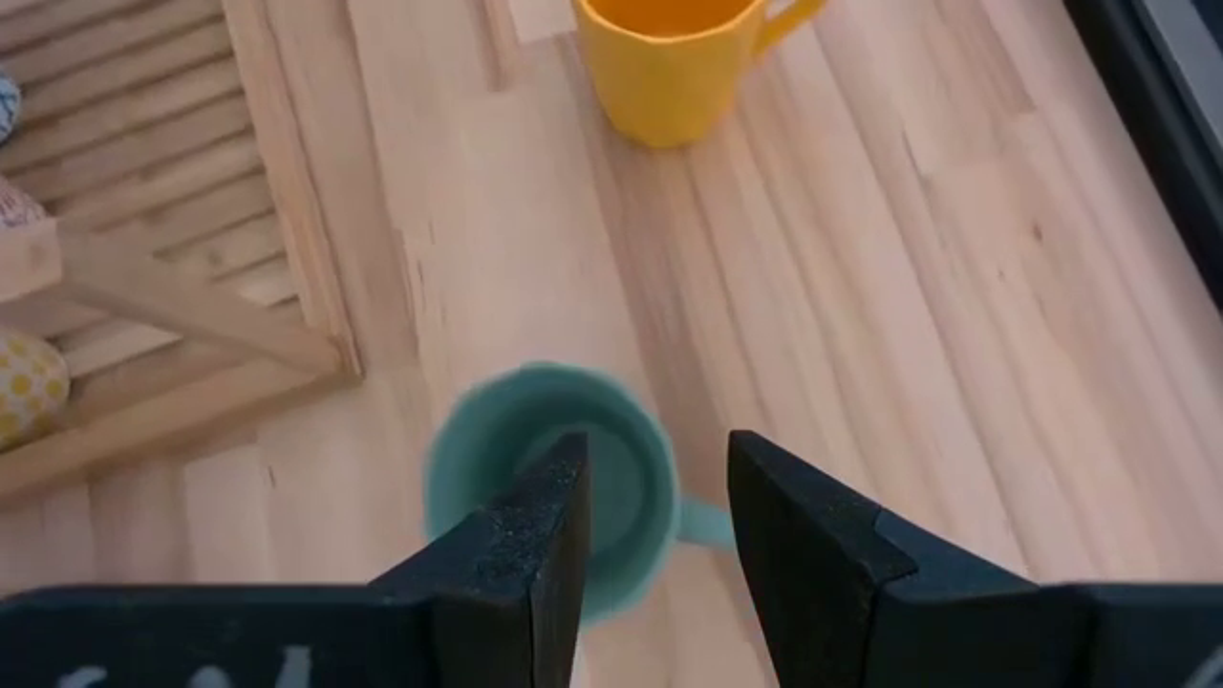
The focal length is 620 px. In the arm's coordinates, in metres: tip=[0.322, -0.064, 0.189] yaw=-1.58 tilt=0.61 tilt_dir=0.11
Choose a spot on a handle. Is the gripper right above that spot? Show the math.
Handle: at (708, 528)
Spot straight below the gripper: (663, 478)
Error right in the picture ~ 0.015 m
Error up in the picture ~ -0.016 m
Picture right, in the arm's axes = (cos(yaw), sin(yaw)) = (cos(-1.58), sin(-1.58)) = (-0.009, -1.000)
Picture up, in the arm's axes = (-sin(yaw), cos(yaw)) = (1.000, -0.009)
Move = error right * picture right + error up * picture up = 0.015 * (-0.009, -1.000) + (-0.016) * (1.000, -0.009) = (-0.016, -0.015) m
New position = tip + move = (0.322, -0.064) + (-0.016, -0.015) = (0.306, -0.079) m
Distance to move = sqrt((-0.016)**2 + (-0.015)**2) = 0.022 m
Lined up (within 0.02 m)? 0.022 >= 0.02, so no
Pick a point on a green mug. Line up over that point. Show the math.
Green mug: at (549, 400)
Spot straight below the gripper: (663, 478)
Error right in the picture ~ -0.046 m
Error up in the picture ~ 0.034 m
Picture right, in the arm's axes = (cos(yaw), sin(yaw)) = (cos(-1.58), sin(-1.58)) = (-0.009, -1.000)
Picture up, in the arm's axes = (-sin(yaw), cos(yaw)) = (1.000, -0.009)
Move = error right * picture right + error up * picture up = -0.046 * (-0.009, -1.000) + 0.034 * (1.000, -0.009) = (0.034, 0.046) m
New position = tip + move = (0.322, -0.064) + (0.034, 0.046) = (0.356, -0.018) m
Distance to move = sqrt(0.034**2 + 0.046**2) = 0.057 m
Lined up before the move (within 0.02 m)? 0.057 >= 0.02, so no
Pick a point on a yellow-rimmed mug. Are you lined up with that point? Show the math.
Yellow-rimmed mug: at (673, 48)
Spot straight below the gripper: (663, 478)
Error right in the picture ~ 0.006 m
Error up in the picture ~ 0.167 m
Picture right, in the arm's axes = (cos(yaw), sin(yaw)) = (cos(-1.58), sin(-1.58)) = (-0.009, -1.000)
Picture up, in the arm's axes = (-sin(yaw), cos(yaw)) = (1.000, -0.009)
Move = error right * picture right + error up * picture up = 0.006 * (-0.009, -1.000) + 0.167 * (1.000, -0.009) = (0.167, -0.008) m
New position = tip + move = (0.322, -0.064) + (0.167, -0.008) = (0.489, -0.072) m
Distance to move = sqrt(0.167**2 + (-0.008)**2) = 0.167 m
Lined up (within 0.02 m)? 0.167 >= 0.02, so no
